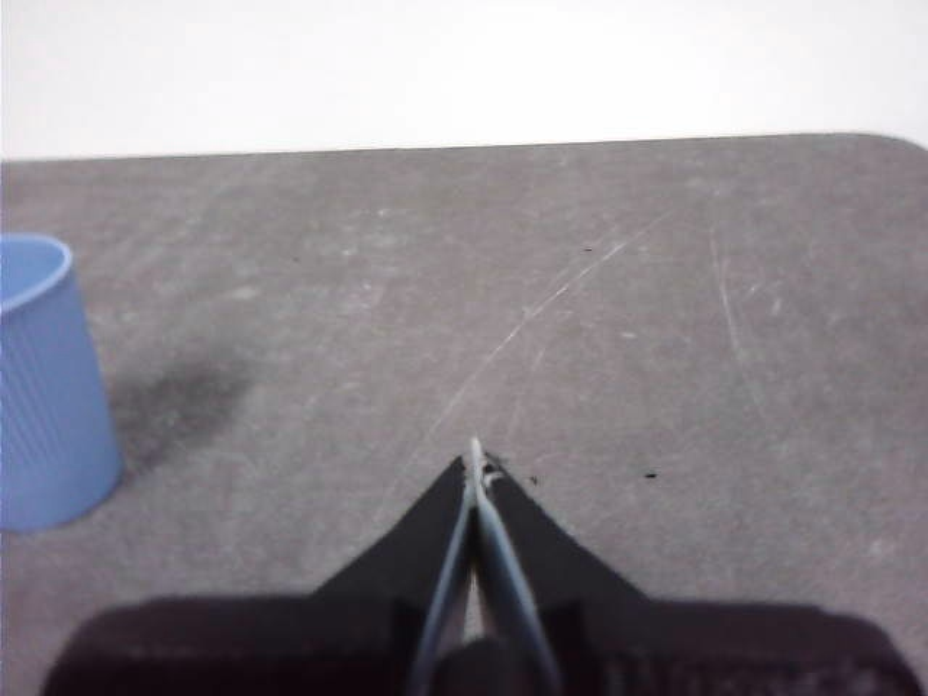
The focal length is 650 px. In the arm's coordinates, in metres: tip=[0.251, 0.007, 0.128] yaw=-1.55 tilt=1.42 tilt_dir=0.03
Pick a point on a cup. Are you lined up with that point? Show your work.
Cup: at (60, 450)
Where the gripper would land if lowered straight down: below the picture
Offset right in the picture: about -0.164 m
Offset up in the picture: about 0.100 m
Picture right, in the arm's axes = (cos(yaw), sin(yaw)) = (cos(-1.55), sin(-1.55)) = (0.021, -1.000)
Picture up, in the arm's axes = (-sin(yaw), cos(yaw)) = (1.000, 0.021)
Move = offset right * picture right + offset up * picture up = -0.164 * (0.021, -1.000) + 0.100 * (1.000, 0.021) = (0.097, 0.166) m
New position = tip + move = (0.251, 0.007) + (0.097, 0.166) = (0.348, 0.173) m
Length of the move = sqrt(0.097^2 + 0.166^2) = 0.192 m
Lined up (within 0.02 m)? 0.192 >= 0.02, so no
